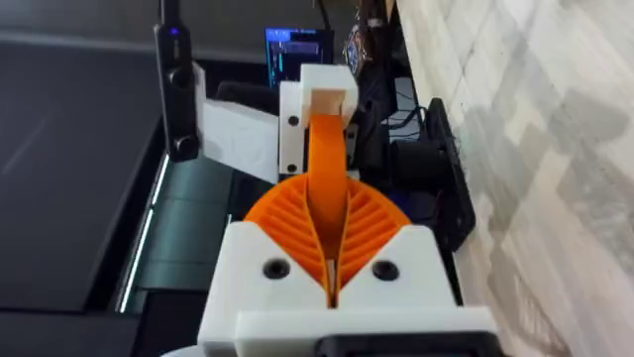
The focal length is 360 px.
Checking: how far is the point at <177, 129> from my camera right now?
31.7 cm.
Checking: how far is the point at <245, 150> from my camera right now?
31.8 cm.
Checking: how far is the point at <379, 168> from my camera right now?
41.4 cm.
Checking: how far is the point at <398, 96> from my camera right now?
97.6 cm.
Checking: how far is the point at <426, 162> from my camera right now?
42.6 cm.
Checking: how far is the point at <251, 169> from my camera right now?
32.1 cm.
